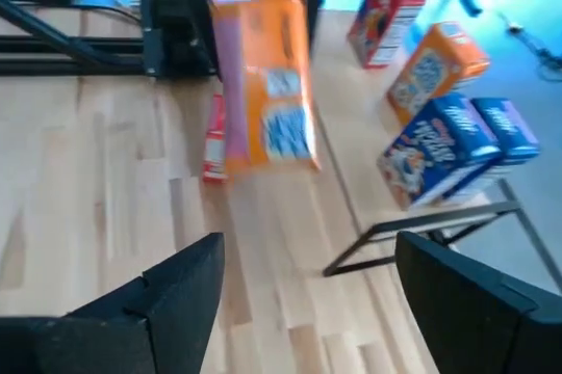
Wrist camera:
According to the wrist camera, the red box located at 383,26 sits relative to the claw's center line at 3.9 inches up.
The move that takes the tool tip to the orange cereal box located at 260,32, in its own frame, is 0.8 inches to the left, 2.6 inches up and 2.0 inches forward.
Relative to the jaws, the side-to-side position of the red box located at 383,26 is 5.0 inches to the right.
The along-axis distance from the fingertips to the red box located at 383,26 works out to 16.4 inches.
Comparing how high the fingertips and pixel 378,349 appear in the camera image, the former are higher.
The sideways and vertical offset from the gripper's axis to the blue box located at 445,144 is 5.8 inches to the right and 0.8 inches down.
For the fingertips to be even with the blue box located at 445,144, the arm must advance 8.9 inches.
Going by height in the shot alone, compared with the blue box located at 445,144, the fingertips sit lower.
